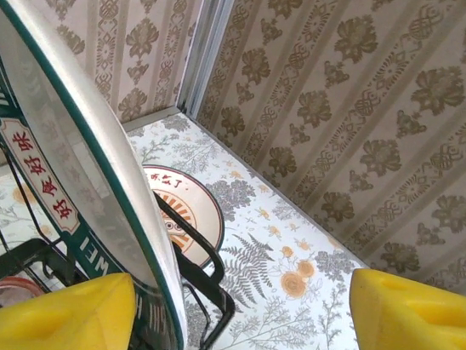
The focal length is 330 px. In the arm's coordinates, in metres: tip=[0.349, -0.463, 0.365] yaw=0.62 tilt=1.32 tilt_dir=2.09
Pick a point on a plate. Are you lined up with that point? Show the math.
Plate: at (76, 161)
Spot straight below the gripper: below the image
Error right in the image: about -0.074 m
Error up in the image: about 0.092 m
Image right, in the arm's axes = (cos(yaw), sin(yaw)) = (cos(0.62), sin(0.62)) = (0.814, 0.581)
Image up, in the arm's axes = (-sin(yaw), cos(yaw)) = (-0.581, 0.814)
Move = error right * image right + error up * image up = -0.074 * (0.814, 0.581) + 0.092 * (-0.581, 0.814) = (-0.114, 0.032) m
Target = tip + move = (0.349, -0.463) + (-0.114, 0.032) = (0.235, -0.431) m
Length of the move = sqrt((-0.114)^2 + 0.032^2) = 0.118 m
Lined up (within 0.02 m)? 0.118 >= 0.02, so no
